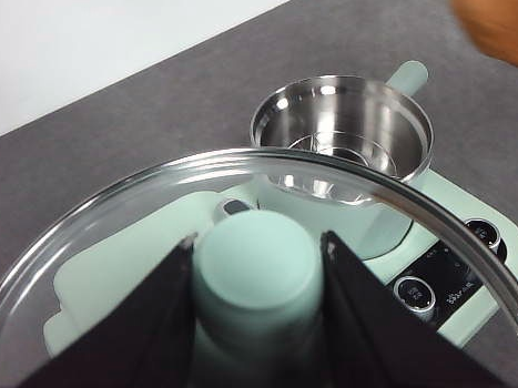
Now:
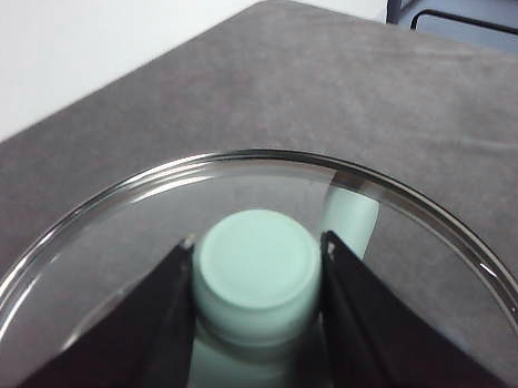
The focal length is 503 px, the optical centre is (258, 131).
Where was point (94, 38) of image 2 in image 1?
out of view
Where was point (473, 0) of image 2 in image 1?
out of view
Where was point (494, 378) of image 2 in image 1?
on the gripper
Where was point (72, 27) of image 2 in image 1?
out of view
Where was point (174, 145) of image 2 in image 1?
[317, 49]
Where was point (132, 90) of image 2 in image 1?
[292, 12]
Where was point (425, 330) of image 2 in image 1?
on the gripper
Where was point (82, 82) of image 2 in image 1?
[260, 4]
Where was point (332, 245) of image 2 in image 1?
on the gripper
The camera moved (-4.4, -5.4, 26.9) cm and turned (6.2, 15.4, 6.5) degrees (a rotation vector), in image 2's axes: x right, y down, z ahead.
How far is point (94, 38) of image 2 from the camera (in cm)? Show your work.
Match in image 1: out of view, so can't triangulate
Estimated depth: about 58.6 cm
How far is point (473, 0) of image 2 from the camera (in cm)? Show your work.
Match in image 1: out of view, so can't triangulate
Estimated depth: about 295.7 cm
